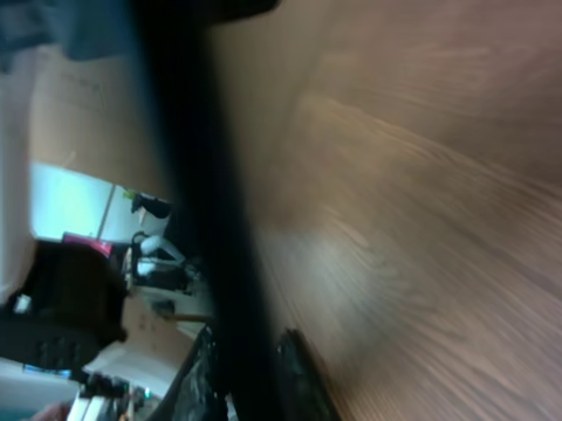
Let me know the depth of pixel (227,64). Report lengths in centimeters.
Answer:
83.3 centimeters
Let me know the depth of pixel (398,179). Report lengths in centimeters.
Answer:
54.2 centimeters
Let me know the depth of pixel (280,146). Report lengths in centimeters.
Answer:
92.9 centimeters
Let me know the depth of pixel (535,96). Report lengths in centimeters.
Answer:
40.4 centimeters
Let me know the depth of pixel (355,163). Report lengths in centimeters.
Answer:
64.1 centimeters
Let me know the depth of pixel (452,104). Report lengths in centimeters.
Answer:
49.5 centimeters
